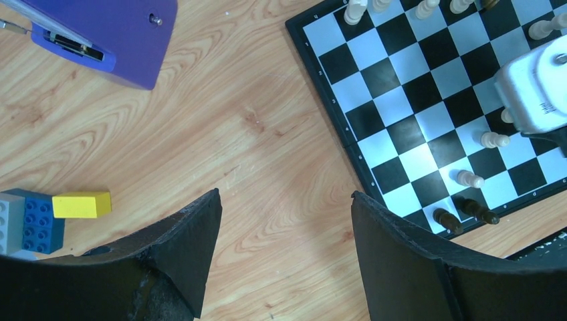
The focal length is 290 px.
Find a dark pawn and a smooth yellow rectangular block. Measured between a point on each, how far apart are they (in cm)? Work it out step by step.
Dark pawn: at (443, 217), depth ≈ 29.1 cm
Smooth yellow rectangular block: at (75, 204), depth ≈ 31.7 cm
Offset in the image plane ≈ 39.3 cm
Depth offset = 31.7 − 29.1 = 2.6 cm
Total distance = √(offset in the image plane² + depth offset²) = √(39.3² + 2.6²) = 39.4 cm
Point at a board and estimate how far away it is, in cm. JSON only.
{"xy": [402, 69], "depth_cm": 29.1}
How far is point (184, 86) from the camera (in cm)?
32.0
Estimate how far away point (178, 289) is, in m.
0.090
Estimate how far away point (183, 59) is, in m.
0.316
